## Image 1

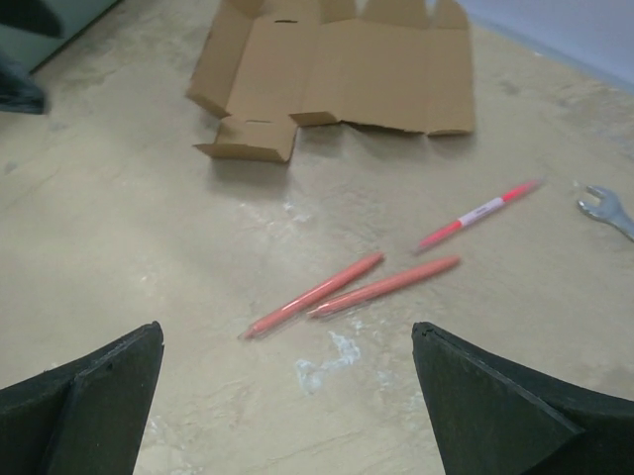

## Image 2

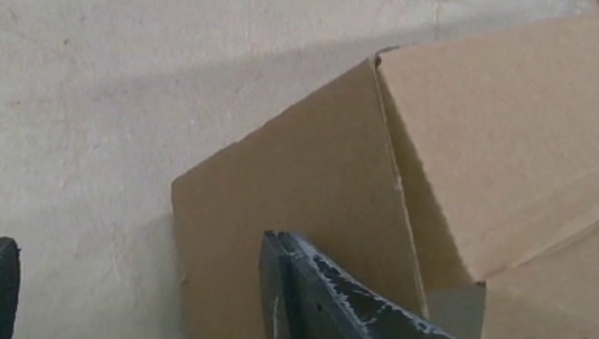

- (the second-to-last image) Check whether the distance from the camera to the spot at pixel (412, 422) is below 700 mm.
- yes
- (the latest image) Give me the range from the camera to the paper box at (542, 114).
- 167 mm
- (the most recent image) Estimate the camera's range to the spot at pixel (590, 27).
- 193 mm
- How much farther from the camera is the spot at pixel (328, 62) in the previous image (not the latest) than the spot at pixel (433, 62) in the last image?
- 383 mm
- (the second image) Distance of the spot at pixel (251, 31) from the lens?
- 267 mm
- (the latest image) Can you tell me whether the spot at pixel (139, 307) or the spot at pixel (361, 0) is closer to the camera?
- the spot at pixel (139, 307)
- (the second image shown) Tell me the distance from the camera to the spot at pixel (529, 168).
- 158 mm
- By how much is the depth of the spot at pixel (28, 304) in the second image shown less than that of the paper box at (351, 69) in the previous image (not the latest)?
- 332 mm
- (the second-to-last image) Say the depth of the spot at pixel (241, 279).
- 397 mm
